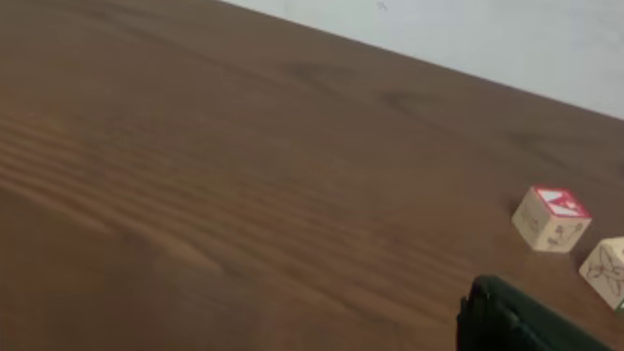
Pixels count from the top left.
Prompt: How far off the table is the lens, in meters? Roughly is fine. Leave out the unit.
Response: 0.25

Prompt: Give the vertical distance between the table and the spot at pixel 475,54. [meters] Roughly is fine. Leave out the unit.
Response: 0.02

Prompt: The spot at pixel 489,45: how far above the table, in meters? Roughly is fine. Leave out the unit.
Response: 0.04

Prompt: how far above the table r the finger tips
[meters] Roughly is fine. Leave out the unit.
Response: 0.17

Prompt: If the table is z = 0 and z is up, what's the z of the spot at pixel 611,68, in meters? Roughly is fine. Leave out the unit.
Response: 0.05

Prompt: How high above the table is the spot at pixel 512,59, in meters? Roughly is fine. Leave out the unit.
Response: 0.03

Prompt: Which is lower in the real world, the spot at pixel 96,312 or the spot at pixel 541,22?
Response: spot at pixel 96,312

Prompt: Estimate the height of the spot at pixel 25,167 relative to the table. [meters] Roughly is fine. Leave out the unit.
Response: 0.00

